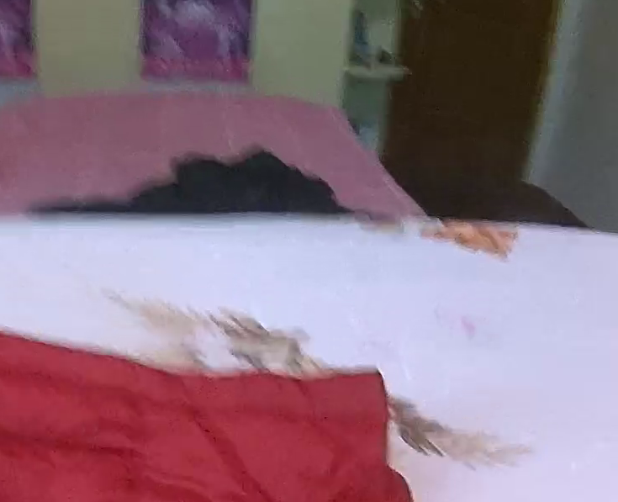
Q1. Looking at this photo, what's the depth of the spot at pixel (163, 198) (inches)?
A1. 33.8 in

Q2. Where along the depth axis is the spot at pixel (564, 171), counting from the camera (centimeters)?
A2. 295.9 cm

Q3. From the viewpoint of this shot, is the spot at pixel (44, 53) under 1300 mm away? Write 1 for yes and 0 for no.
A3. 0

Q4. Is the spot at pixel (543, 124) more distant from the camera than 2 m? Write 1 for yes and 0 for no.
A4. 1

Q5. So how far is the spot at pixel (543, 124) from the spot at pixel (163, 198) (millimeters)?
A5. 2661 mm

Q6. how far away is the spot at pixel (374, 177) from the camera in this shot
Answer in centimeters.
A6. 123.2 cm

